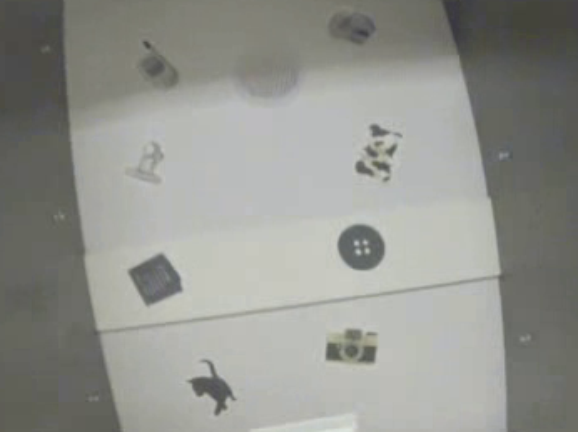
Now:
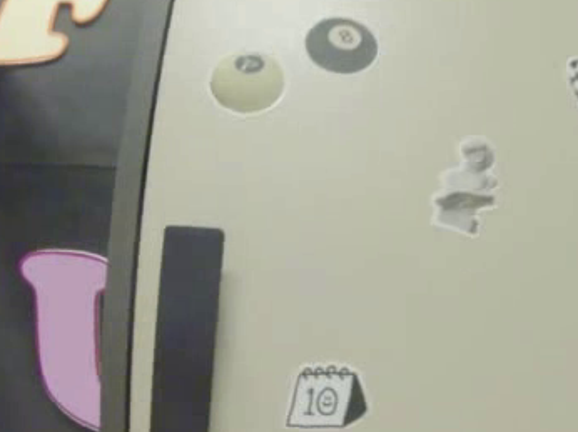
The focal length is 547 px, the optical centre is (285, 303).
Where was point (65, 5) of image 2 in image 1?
out of view
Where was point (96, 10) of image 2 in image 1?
out of view
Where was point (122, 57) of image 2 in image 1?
out of view
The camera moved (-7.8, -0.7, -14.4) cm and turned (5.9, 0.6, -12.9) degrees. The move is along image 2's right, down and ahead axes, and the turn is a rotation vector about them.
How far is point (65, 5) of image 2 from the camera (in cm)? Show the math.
Same point in image 1: out of view, so can't triangulate
Depth ≈ 67.6 cm
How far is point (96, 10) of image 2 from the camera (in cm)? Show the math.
Same point in image 1: out of view, so can't triangulate
Depth ≈ 67.7 cm
